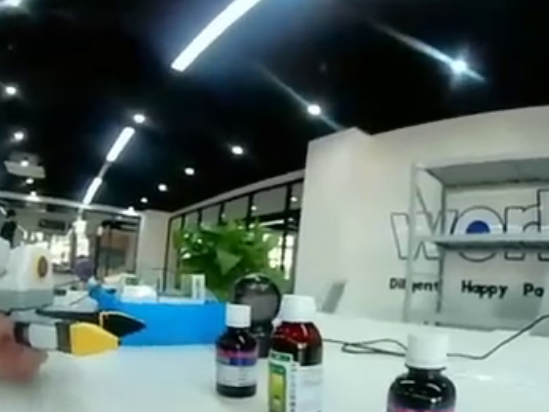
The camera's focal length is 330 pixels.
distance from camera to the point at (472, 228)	2.42 m
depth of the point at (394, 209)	3.09 m
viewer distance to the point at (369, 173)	3.44 m
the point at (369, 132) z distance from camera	3.64 m
